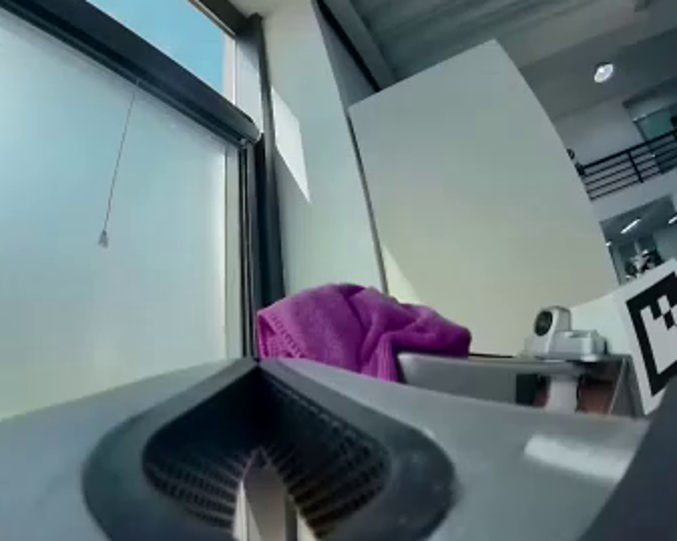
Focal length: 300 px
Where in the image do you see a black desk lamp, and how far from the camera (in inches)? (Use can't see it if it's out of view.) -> can't see it
